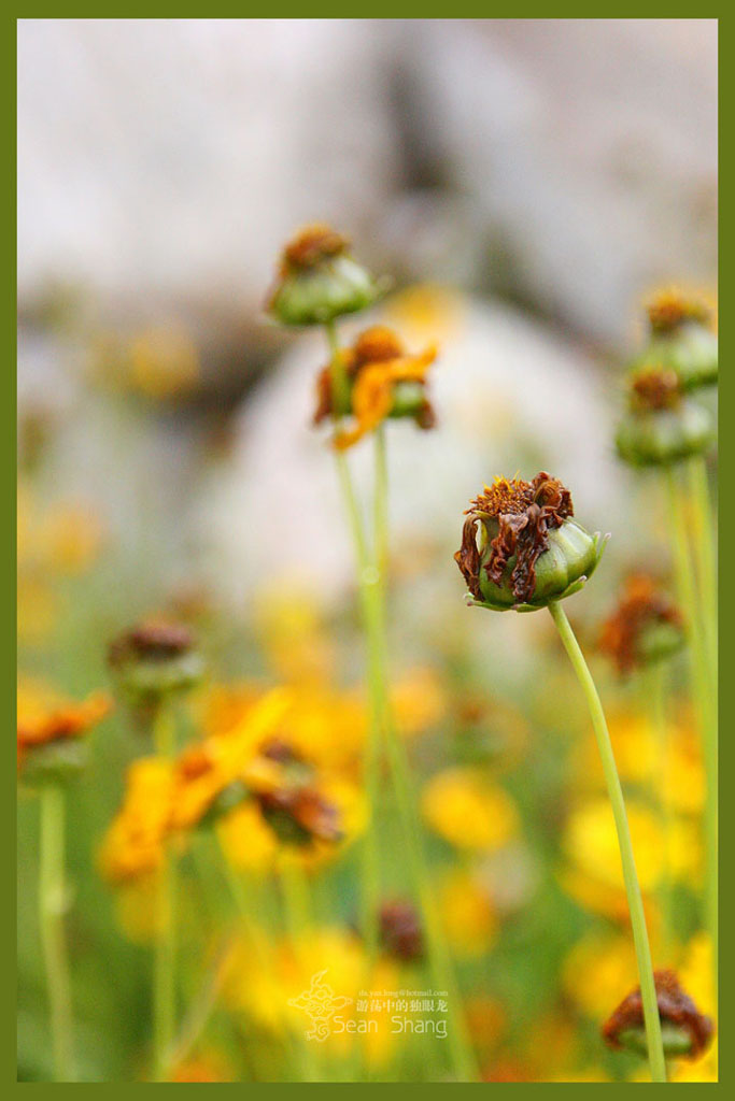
grip width for the orange flower at (x=378, y=384) (centimetres): 1.9
farther from viewpoint the green seed pod at (x=525, y=546) vs the green stem at (x=393, y=747): green stem
3D dist the orange flower at (x=378, y=384) to the green seed pod at (x=525, y=546) (centimetres): 6.1
the brown flower center at (x=513, y=530) real-world length (centimetres): 1.4
distance camera to the brown flower center at (x=513, y=530) (centimetres): 16.1
